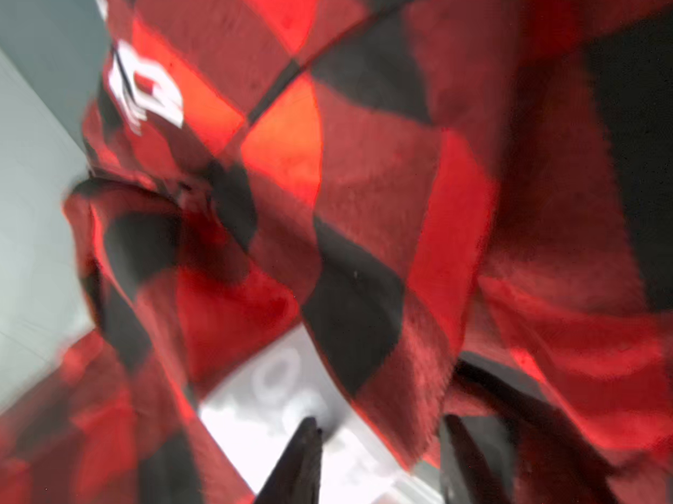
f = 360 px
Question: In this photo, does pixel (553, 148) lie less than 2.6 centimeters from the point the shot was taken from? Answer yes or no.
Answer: no

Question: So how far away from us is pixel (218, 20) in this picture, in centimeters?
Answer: 8.2

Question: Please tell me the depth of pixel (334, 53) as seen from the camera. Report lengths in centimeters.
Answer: 6.6

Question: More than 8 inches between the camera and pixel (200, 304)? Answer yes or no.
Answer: no

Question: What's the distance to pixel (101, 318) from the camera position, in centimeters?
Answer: 22.7

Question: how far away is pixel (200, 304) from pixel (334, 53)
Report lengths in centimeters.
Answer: 10.2

